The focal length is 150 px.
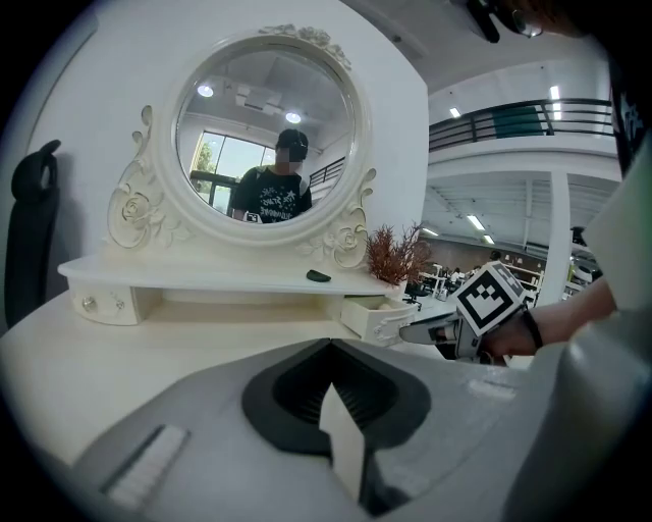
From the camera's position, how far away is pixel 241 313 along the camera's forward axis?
0.292 metres

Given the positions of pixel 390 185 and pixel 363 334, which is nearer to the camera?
pixel 363 334

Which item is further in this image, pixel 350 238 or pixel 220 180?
pixel 350 238

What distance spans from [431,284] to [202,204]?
5.185 m

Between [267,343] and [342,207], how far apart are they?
0.350 metres

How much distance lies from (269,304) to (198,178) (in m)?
0.328

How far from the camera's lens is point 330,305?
367 millimetres

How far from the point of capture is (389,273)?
17.13 inches

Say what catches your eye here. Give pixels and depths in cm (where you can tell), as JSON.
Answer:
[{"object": "drawer", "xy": [379, 317], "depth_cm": 25.9}, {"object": "oval mirror", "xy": [265, 144]}]

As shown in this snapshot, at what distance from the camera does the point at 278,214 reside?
1.096 ft

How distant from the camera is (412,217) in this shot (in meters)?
0.583

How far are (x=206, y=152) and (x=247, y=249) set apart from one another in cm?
23.8

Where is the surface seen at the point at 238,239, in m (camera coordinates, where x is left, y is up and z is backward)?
(0.183, 0.049, -0.288)

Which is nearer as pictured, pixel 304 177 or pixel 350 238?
pixel 304 177

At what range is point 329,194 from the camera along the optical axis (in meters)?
0.369

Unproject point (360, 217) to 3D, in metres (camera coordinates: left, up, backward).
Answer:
(-0.093, 0.131, -0.431)

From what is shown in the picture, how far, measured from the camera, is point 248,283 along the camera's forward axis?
0.795ft

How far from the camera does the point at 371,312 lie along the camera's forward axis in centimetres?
25.6
